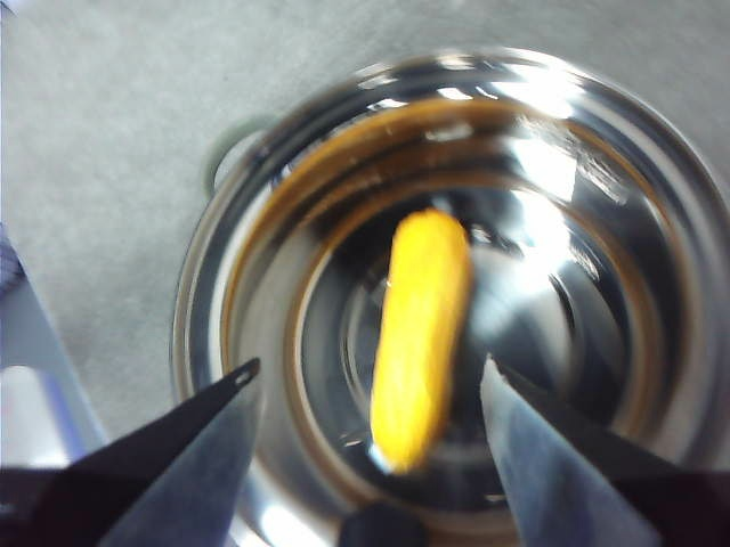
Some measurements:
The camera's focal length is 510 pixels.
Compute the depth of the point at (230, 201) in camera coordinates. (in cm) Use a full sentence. The image puts the point at (230, 201) at a depth of 27.0 cm.
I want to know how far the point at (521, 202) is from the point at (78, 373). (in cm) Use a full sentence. Measured point to point, the point at (521, 202) and the point at (78, 373) are 35.0 cm apart.
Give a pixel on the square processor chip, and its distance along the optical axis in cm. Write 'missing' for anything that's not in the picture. missing
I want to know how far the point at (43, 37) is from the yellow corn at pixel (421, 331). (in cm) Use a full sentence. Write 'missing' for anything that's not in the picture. The actual distance between the point at (43, 37) and the yellow corn at pixel (421, 331) is close to 56.7 cm.
